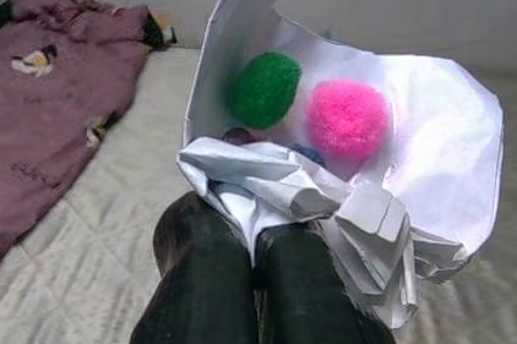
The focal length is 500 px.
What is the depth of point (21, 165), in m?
0.80
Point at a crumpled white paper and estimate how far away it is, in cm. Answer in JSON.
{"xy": [364, 170], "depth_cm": 12.3}
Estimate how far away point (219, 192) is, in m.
0.09
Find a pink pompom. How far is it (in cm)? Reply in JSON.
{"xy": [347, 119], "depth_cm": 12.1}
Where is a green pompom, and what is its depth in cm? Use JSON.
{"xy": [264, 87], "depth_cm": 11.6}
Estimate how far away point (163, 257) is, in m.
0.09
